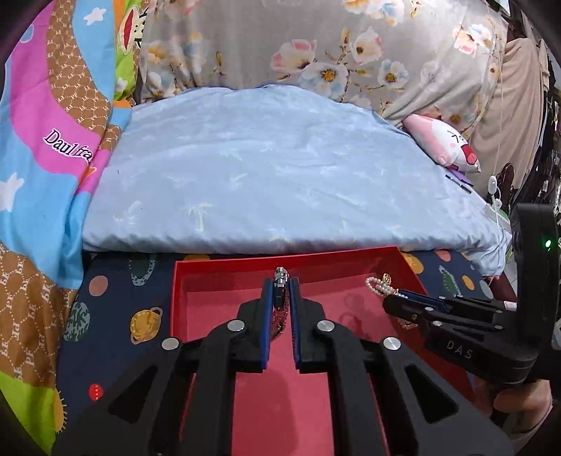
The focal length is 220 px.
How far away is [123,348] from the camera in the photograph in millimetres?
137

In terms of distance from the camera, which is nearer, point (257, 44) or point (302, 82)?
point (257, 44)

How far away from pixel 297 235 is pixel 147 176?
22.6 centimetres

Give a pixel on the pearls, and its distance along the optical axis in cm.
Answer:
(377, 285), 18.8 cm

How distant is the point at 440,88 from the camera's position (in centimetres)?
67.7

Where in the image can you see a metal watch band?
[280, 298]

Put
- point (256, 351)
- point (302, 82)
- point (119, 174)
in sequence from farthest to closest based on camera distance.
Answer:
point (302, 82)
point (119, 174)
point (256, 351)

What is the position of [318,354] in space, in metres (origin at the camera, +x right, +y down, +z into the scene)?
(0.013, 0.044, 0.064)

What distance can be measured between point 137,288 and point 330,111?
85.7 centimetres

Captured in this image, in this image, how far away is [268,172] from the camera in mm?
324

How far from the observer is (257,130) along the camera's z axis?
46.8cm

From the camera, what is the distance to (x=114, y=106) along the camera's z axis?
36.7cm

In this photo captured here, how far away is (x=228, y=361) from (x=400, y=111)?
1176mm

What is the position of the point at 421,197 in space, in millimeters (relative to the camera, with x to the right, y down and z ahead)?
(307, -67, 396)

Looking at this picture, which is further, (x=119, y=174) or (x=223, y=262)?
(x=119, y=174)

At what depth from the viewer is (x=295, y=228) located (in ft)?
0.80

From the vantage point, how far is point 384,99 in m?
0.83

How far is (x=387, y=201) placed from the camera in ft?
1.10

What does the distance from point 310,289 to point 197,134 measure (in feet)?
1.21

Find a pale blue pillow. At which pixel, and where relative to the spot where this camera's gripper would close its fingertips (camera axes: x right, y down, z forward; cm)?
(274, 168), offset (-1.1, -13.0, 20.7)
